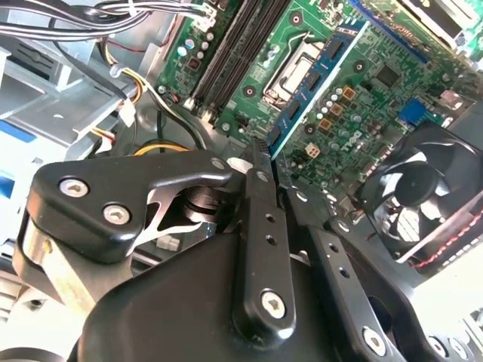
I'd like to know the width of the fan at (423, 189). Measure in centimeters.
9.2cm
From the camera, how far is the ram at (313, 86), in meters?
0.151m
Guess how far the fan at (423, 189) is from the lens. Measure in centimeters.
22.4cm
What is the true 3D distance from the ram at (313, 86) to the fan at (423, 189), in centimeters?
13.6cm
